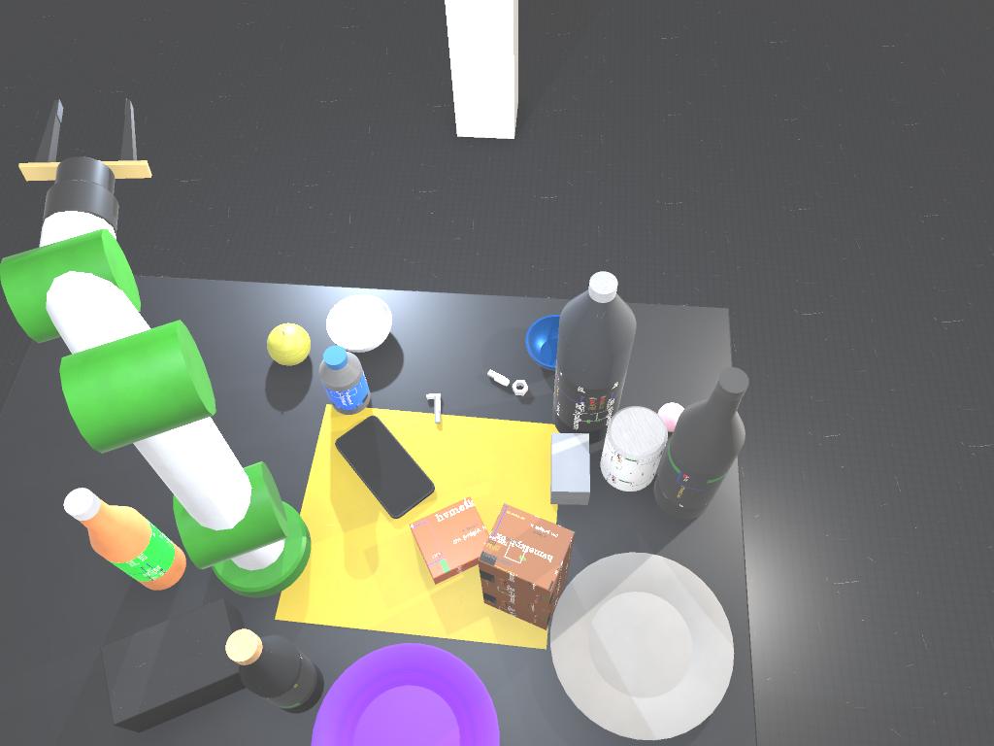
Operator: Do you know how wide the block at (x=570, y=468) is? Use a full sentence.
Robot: For the block at (x=570, y=468), the width is 2.0 inches.
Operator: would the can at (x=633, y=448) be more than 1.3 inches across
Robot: yes
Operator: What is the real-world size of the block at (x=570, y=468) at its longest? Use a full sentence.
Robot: The longest measurement of the block at (x=570, y=468) is around 3.6 inches.
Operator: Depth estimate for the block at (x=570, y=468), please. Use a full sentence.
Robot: Seen from the camera, the block at (x=570, y=468) lies at a depth of 41.7 inches.
